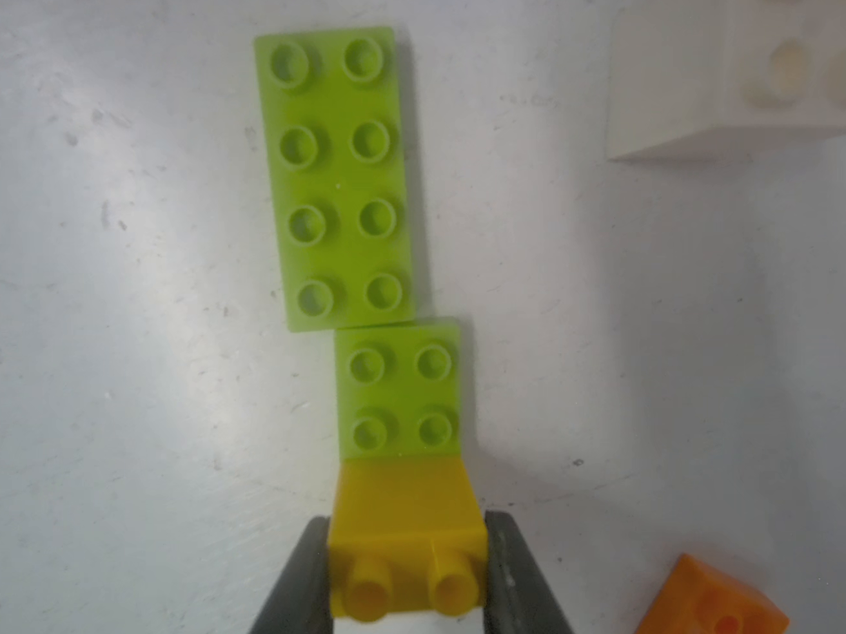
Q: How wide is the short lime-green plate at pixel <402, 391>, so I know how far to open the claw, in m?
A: ~0.030 m
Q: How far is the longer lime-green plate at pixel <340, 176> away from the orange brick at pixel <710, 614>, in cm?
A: ~14.9 cm
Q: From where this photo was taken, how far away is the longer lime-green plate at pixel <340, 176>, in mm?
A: ~97 mm
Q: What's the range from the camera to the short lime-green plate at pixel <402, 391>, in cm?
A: ~10.5 cm
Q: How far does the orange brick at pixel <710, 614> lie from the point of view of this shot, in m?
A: ~0.119 m
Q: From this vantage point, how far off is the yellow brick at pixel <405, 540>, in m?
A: ~0.083 m
